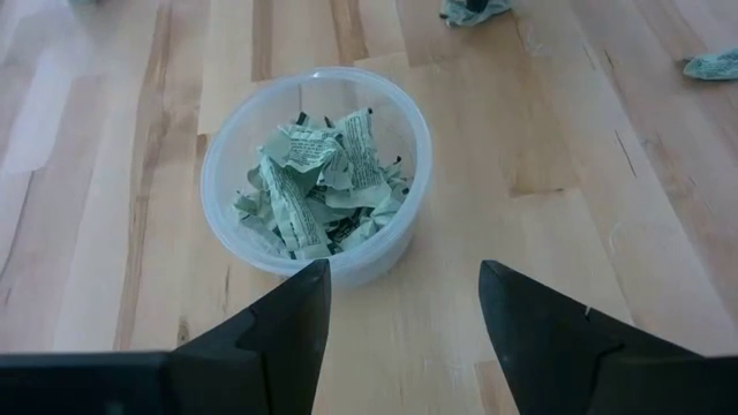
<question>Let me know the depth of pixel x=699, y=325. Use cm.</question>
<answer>19.2 centimeters</answer>
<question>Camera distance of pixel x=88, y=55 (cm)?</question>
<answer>35.5 centimeters</answer>
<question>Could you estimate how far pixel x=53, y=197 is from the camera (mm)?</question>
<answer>289 millimeters</answer>
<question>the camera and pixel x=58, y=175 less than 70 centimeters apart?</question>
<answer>Yes</answer>
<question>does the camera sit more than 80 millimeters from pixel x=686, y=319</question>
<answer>Yes</answer>
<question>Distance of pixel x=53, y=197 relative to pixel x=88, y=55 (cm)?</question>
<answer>15.5 centimeters</answer>
